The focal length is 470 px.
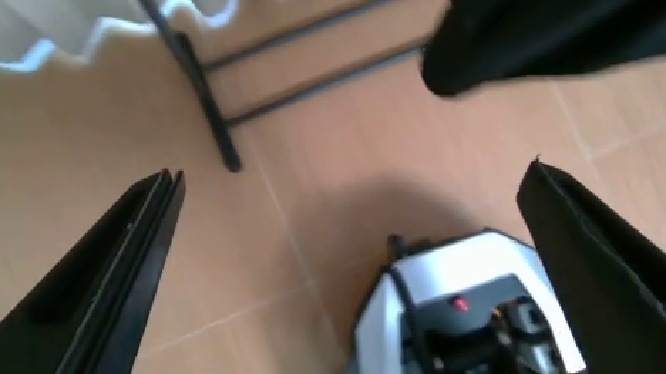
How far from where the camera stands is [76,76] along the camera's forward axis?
4.139ft

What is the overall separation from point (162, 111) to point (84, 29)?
270 millimetres

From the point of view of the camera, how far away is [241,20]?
1.302 m

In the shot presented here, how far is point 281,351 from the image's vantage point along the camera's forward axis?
47.20 inches

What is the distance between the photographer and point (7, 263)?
1.182 m

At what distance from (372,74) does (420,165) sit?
284 mm

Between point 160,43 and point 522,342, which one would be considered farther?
point 160,43

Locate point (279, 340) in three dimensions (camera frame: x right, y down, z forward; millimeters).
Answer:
(-139, 399, 1203)

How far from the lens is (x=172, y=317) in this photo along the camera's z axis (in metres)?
1.192

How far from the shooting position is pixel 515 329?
101.9cm

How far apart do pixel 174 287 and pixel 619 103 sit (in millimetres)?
1318

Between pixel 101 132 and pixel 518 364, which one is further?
pixel 101 132

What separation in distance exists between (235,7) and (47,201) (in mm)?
730

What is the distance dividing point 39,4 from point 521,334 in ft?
4.154

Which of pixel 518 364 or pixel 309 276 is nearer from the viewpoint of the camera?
pixel 518 364

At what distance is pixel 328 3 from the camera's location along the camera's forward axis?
1324mm

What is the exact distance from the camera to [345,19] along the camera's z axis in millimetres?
1314

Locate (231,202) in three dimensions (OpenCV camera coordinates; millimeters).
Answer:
(-271, 40, 1241)

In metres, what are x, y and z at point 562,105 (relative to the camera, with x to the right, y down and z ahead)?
(0.636, -0.225, 1.324)

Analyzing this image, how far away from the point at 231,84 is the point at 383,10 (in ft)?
1.549

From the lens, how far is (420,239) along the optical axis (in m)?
1.259
